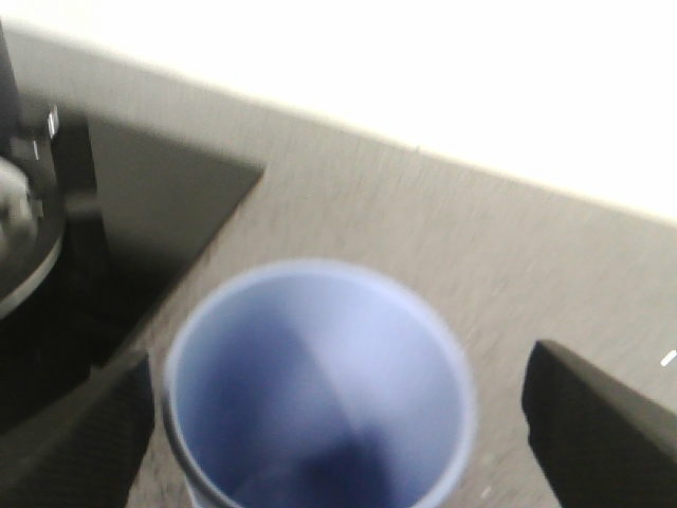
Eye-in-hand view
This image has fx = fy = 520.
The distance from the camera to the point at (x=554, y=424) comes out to four inches.
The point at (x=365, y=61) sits seventeen inches from the camera.
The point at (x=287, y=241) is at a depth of fourteen inches.
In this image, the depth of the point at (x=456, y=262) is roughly fifteen inches.
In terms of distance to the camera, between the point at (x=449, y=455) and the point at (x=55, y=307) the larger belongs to the point at (x=55, y=307).
